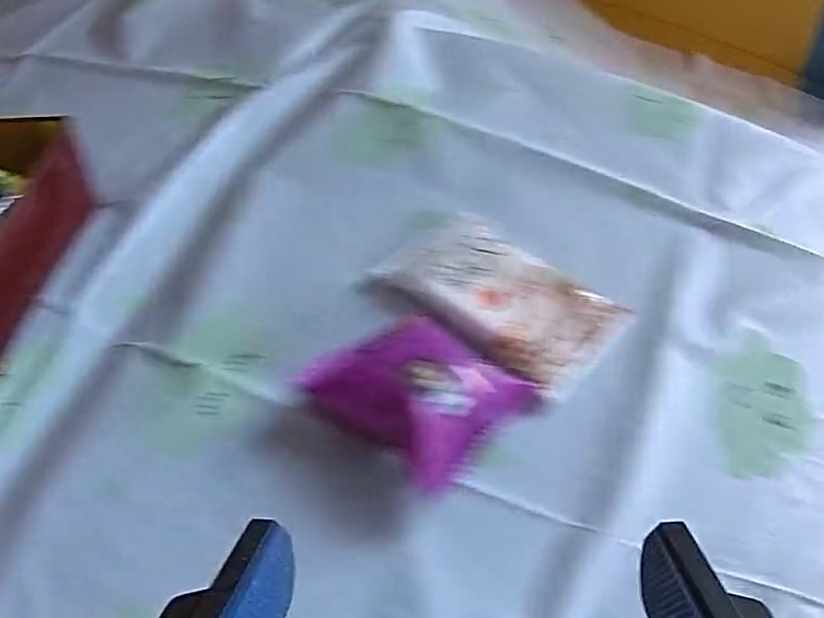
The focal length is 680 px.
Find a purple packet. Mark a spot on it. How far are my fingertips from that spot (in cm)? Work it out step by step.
Where the fingertips would meet: pixel (470, 539), depth ≈ 12.9 cm
Purple packet: pixel (412, 386), depth ≈ 21.3 cm
Ahead = object depth - fingertip depth = 21.3 - 12.9 = 8.4 cm
Right of the fingertips ≈ -1.8 cm
Down from the fingertips ≈ -2.6 cm
Total distance = √(ahead² + right² + down²) = √(8.4² + (-1.8)² + (-2.6)²) = 9.0 cm
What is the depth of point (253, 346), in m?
0.252
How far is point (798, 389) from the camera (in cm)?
25.5
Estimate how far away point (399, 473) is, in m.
0.228
